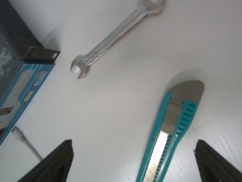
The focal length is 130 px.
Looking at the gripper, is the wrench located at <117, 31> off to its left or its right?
Left.
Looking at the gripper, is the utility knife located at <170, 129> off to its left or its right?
Right.
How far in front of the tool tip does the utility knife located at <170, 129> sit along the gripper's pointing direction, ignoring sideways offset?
About 3.4 centimeters.
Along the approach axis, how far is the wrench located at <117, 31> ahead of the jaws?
About 10.7 centimeters.
